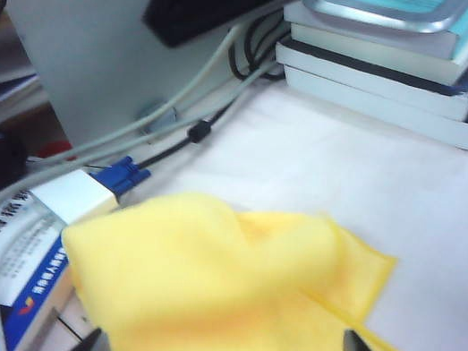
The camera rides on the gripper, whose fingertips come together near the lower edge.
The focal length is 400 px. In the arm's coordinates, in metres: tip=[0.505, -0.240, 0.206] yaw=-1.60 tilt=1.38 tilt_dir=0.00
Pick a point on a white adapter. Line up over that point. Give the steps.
White adapter: pixel (72, 198)
Where the gripper would land: below the picture
Error right in the picture ≈ -0.151 m
Error up in the picture ≈ 0.173 m
Picture right, in the arm's axes = (cos(yaw), sin(yaw)) = (cos(-1.60), sin(-1.60)) = (-0.029, -1.000)
Picture up, in the arm's axes = (-sin(yaw), cos(yaw)) = (1.000, -0.029)
Move = error right × picture right + error up × picture up = -0.151 × (-0.029, -1.000) + 0.173 × (1.000, -0.029) = (0.177, 0.146) m
Target = tip + move = (0.505, -0.240) + (0.177, 0.146) = (0.682, -0.094) m
Length of the move = √(0.177² + 0.146²) = 0.229 m
Already lined up (within 0.02 m)? 0.229 ≥ 0.02, so no
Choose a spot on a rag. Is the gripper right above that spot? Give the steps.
Rag: pixel (227, 298)
Where the gripper would land: below the picture
Error right in the picture ≈ -0.027 m
Error up in the picture ≈ 0.085 m
Picture right, in the arm's axes = (cos(yaw), sin(yaw)) = (cos(-1.60), sin(-1.60)) = (-0.029, -1.000)
Picture up, in the arm's axes = (-sin(yaw), cos(yaw)) = (1.000, -0.029)
Move = error right × picture right + error up × picture up = -0.027 × (-0.029, -1.000) + 0.085 × (1.000, -0.029) = (0.086, 0.025) m
Target = tip + move = (0.505, -0.240) + (0.086, 0.025) = (0.591, -0.215) m
Length of the move = √(0.086² + 0.025²) = 0.090 m
Lined up (within 0.02 m)? 0.090 ≥ 0.02, so no
